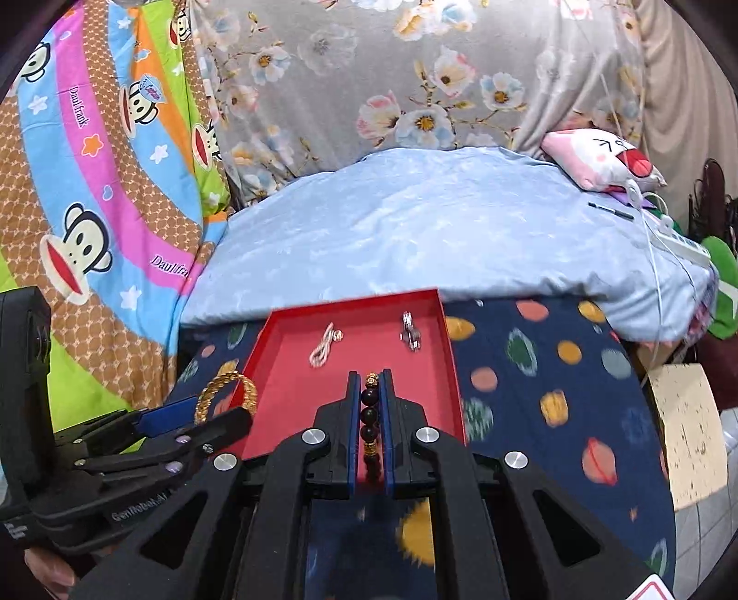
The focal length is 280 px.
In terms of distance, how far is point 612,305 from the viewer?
33.6cm

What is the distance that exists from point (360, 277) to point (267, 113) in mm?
901

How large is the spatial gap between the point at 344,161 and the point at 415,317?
2.955ft

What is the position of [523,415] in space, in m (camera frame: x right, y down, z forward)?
(0.155, 0.106, 0.248)

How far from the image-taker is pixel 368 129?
918mm

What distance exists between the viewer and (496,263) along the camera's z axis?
407 mm

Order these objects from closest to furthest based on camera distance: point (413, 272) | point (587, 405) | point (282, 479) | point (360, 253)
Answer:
point (282, 479) → point (587, 405) → point (413, 272) → point (360, 253)

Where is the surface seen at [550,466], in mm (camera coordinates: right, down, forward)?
(166, 144, 198)

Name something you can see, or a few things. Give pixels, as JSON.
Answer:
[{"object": "dark bead bracelet", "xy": [369, 417]}, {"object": "pink cushion", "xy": [599, 157]}]

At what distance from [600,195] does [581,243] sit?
0.397 metres

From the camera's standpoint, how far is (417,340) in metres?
0.351

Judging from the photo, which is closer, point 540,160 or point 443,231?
point 443,231

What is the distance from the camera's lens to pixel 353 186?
905 millimetres

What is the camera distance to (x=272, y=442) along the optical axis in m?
0.285

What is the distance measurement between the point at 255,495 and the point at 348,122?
1129 mm

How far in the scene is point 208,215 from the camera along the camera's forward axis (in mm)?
849

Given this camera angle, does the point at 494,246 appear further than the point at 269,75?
No

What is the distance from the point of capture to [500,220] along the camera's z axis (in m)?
0.524
